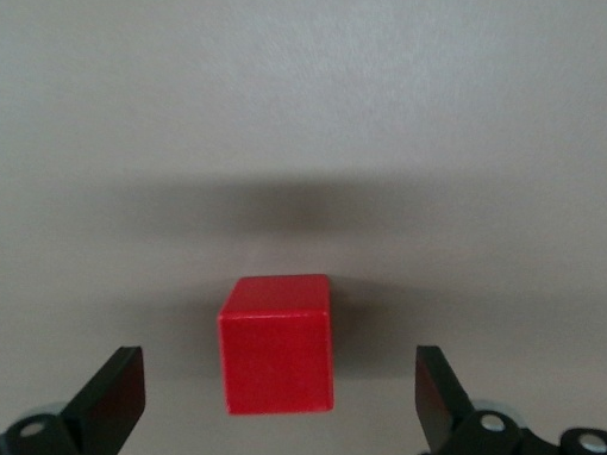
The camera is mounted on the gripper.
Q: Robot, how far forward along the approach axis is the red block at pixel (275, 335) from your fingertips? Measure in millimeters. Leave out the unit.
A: 33
